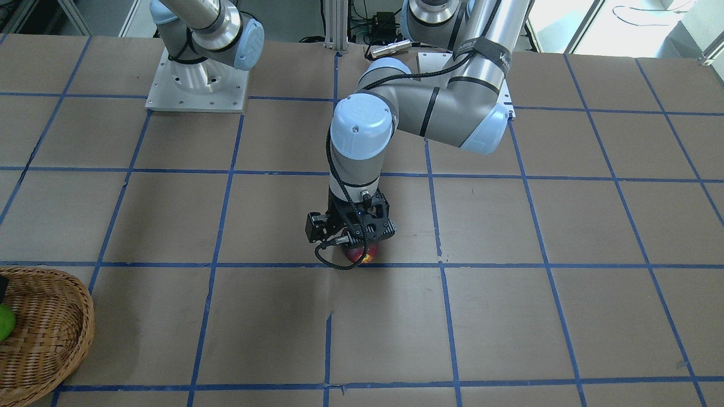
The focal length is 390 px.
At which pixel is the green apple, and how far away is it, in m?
(8, 319), 0.719 m
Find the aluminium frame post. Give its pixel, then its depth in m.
(336, 11), 1.089 m
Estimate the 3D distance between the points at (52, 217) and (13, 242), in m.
0.084
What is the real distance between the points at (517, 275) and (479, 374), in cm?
23.4
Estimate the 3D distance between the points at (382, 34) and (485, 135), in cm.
185.3
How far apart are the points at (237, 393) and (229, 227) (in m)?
0.350
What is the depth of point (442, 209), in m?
0.938
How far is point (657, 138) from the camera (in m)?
1.084
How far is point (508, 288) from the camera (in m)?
0.847
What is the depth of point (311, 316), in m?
0.797
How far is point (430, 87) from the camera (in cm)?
55.7
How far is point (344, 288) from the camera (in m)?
0.829
